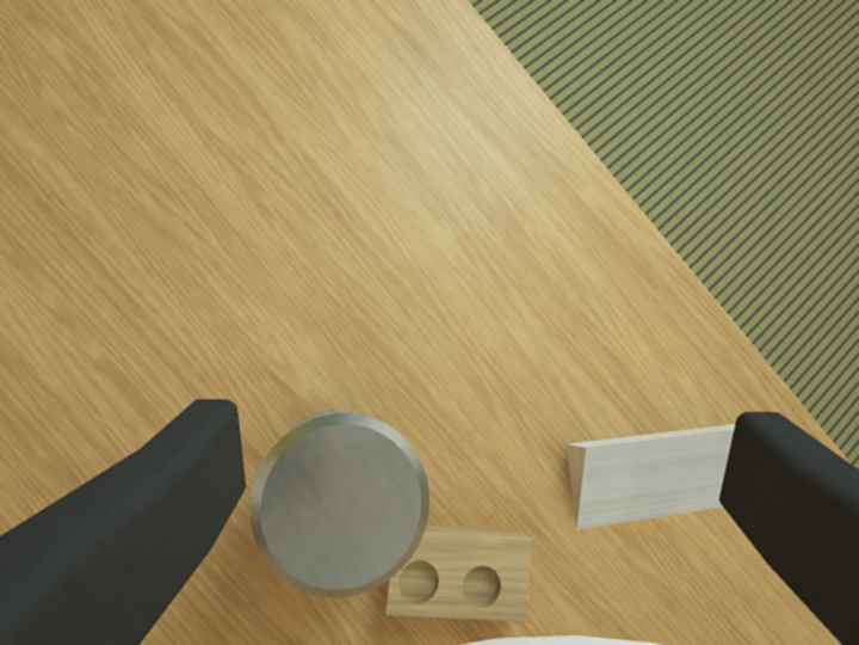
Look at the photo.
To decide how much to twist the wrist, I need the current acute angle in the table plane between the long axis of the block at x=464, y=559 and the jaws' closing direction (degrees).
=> 5
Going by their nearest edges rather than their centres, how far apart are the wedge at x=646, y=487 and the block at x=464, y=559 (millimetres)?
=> 37
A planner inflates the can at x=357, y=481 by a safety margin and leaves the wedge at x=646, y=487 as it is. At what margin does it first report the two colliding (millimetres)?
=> 112
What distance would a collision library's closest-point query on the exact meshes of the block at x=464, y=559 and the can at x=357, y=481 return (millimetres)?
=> 12
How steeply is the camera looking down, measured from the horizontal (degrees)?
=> 76
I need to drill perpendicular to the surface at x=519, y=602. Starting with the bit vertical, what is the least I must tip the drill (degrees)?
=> 0
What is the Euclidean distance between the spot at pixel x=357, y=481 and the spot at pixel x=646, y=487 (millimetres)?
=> 218
